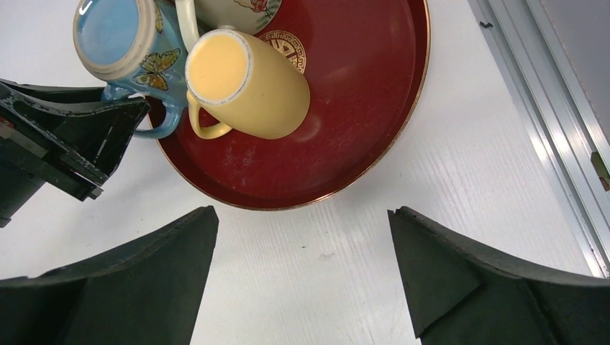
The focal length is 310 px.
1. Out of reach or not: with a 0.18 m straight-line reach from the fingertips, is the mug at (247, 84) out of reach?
nope
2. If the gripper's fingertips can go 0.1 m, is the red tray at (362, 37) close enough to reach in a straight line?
nope
